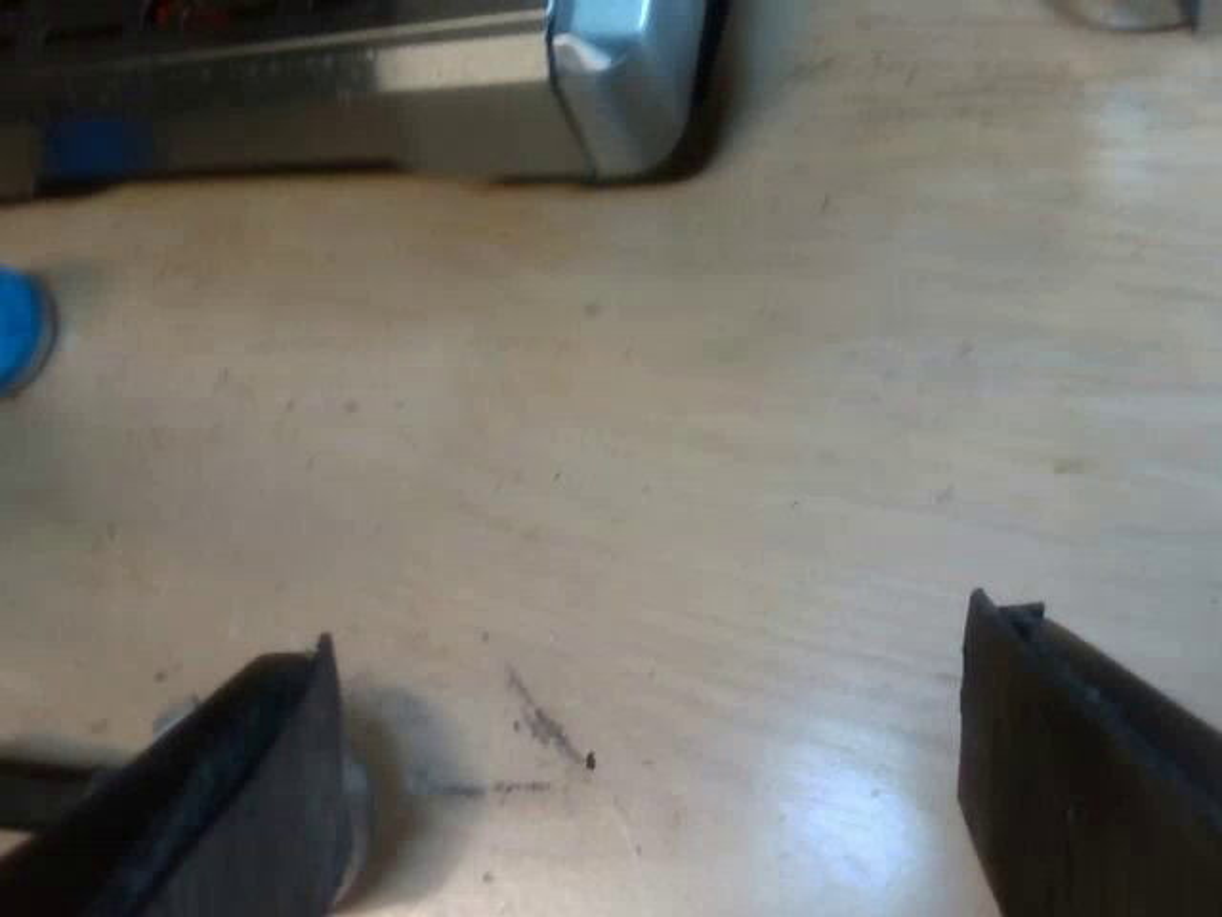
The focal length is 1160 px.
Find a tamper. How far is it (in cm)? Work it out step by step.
Pixel: (20, 325)
Edges: (29, 274), (29, 383)
Apparent size = 383 - 274 = 109 px
Physical size ≈ 3.9 cm
Distance = focal length · physical size / apparent size = 1160 · 3.9 / 109 = 41.5 cm
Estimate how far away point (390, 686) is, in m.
0.33
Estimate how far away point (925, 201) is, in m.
0.30
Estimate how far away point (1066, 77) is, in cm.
29.6
